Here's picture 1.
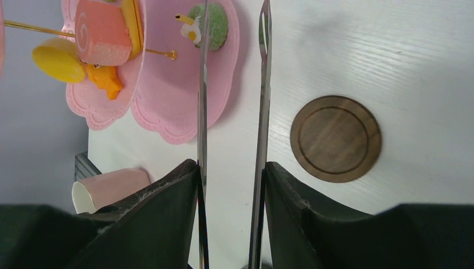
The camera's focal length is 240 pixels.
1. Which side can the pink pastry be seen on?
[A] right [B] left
[B]
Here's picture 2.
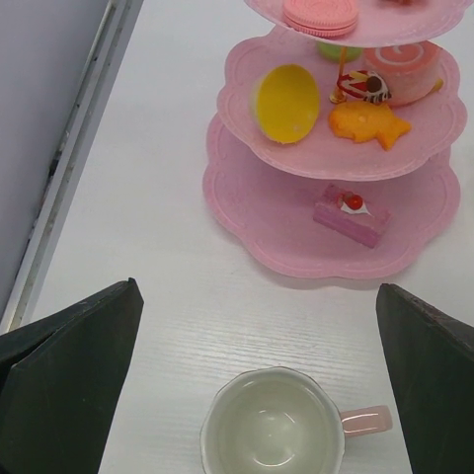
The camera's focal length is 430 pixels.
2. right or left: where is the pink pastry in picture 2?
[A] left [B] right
[B]
